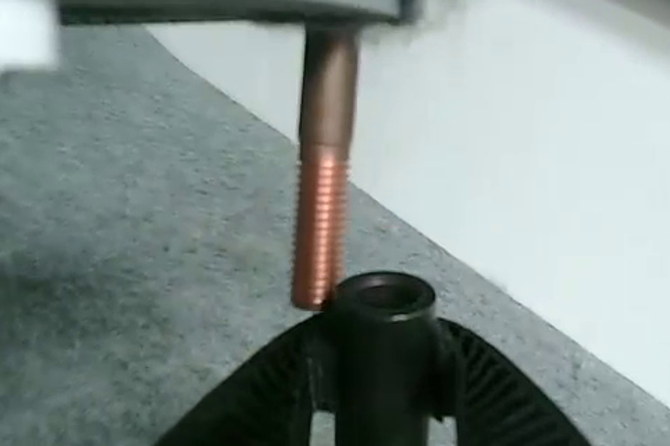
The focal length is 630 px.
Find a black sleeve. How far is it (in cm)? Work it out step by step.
Position in the image: (378, 364)
Opposite edges: (335, 381), (456, 367)
Size in the image = sqrt((456 - 335)^2 + (381 - 367)^2) = 122 px
Actual size: about 2.2 cm
Depth = focal length * actual size / size in the image = 630 * 2.2 / 122 = 11.4 cm
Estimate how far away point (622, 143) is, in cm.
42.5
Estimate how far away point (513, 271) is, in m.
0.471
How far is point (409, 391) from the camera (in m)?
0.113
